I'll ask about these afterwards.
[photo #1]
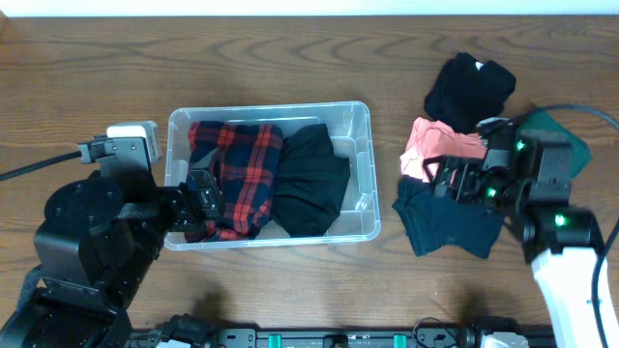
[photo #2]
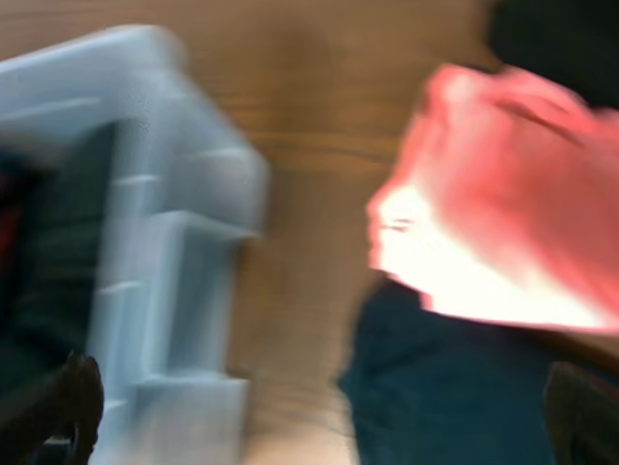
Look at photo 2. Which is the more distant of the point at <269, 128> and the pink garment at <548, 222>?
The point at <269, 128>.
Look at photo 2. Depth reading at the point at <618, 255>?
194mm.
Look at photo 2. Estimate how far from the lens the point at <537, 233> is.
207mm.
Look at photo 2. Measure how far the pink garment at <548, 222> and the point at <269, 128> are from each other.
216mm.
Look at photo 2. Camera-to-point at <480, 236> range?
213mm.
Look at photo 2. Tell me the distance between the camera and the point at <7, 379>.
306mm.
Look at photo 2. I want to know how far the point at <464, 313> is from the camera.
231mm.
